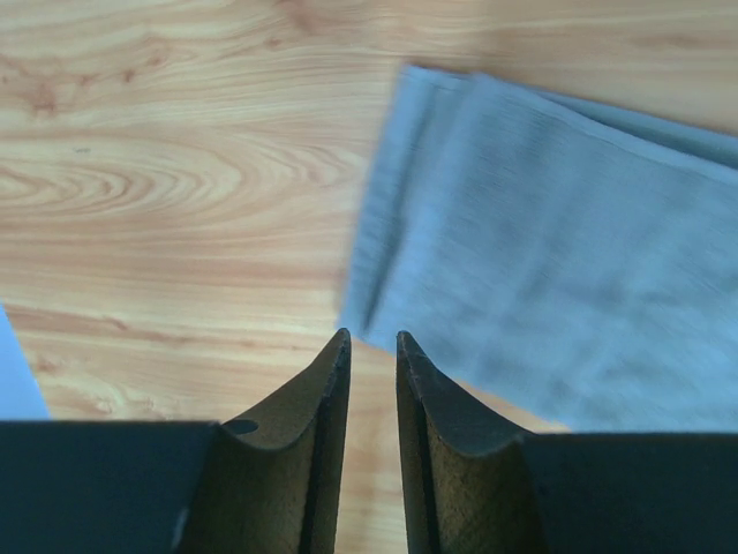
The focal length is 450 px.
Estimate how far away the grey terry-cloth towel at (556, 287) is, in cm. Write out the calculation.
Actual size ≈ 17.5 cm
Edge pixels: (527, 409), (602, 105)
Apparent size = √((602 − 527)² + (409 − 105)²) = 313 px
Distance from the camera = focal length × actual size ÷ apparent size = 450 × 17.5 ÷ 313 = 25.2 cm
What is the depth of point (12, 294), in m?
0.369
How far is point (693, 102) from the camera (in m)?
0.216
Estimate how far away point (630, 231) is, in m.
0.232
